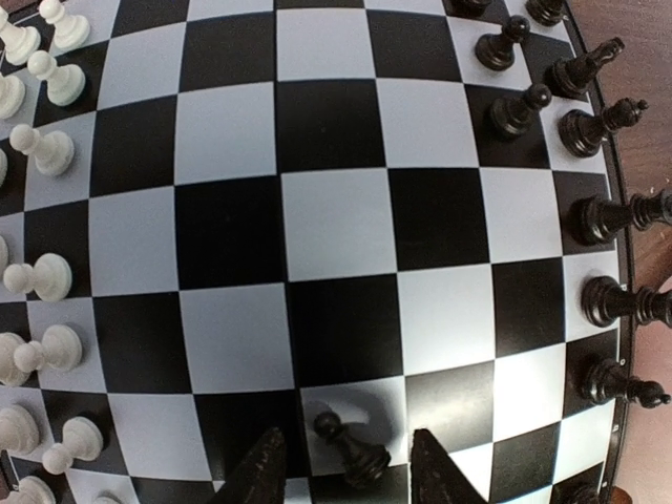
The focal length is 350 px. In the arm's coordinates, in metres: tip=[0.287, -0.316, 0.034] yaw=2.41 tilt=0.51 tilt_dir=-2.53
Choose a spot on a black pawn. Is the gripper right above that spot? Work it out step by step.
Black pawn: pixel (360, 459)
Where the gripper would land: (347, 435)
Error right in the image ≈ 0.001 m
Error up in the image ≈ 0.005 m, ignoring height (the point only appears below the landing spot because of the viewpoint)
Image right, in the arm's axes = (cos(yaw), sin(yaw)) = (cos(2.41), sin(2.41)) = (-0.744, 0.668)
Image up, in the arm's axes = (-sin(yaw), cos(yaw)) = (-0.668, -0.744)
Move = error right · image right + error up · image up = 0.001 · (-0.744, 0.668) + 0.005 · (-0.668, -0.744) = (-0.004, -0.003) m
New position = tip + move = (0.287, -0.316) + (-0.004, -0.003) = (0.283, -0.319) m
Distance to move = √((-0.004)² + (-0.003)²) = 0.005 m
Lined up (within 0.02 m)? 0.005 < 0.02, so yes
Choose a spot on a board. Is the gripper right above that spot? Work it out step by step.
Board: pixel (292, 217)
Where the gripper would land: (347, 435)
Error right in the image ≈ -0.016 m
Error up in the image ≈ 0.066 m
Image right, in the arm's axes = (cos(yaw), sin(yaw)) = (cos(2.41), sin(2.41)) = (-0.744, 0.668)
Image up, in the arm's axes = (-sin(yaw), cos(yaw)) = (-0.668, -0.744)
Move = error right · image right + error up · image up = -0.016 · (-0.744, 0.668) + 0.066 · (-0.668, -0.744) = (-0.032, -0.060) m
New position = tip + move = (0.287, -0.316) + (-0.032, -0.060) = (0.255, -0.376) m
Distance to move = √((-0.032)² + (-0.060)²) = 0.068 m
Lined up (within 0.02 m)? 0.068 ≥ 0.02, so no
